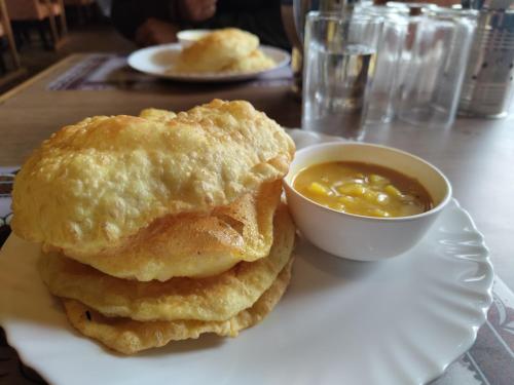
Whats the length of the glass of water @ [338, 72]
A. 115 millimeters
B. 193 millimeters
A.
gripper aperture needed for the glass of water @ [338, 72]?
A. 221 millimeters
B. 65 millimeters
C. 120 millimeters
B.
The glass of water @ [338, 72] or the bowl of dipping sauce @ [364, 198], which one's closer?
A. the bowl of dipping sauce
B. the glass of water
A.
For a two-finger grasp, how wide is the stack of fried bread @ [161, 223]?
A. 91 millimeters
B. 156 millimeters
B.
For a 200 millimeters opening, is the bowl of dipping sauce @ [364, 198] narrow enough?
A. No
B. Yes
B.
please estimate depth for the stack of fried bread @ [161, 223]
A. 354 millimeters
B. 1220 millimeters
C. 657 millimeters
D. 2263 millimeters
A.
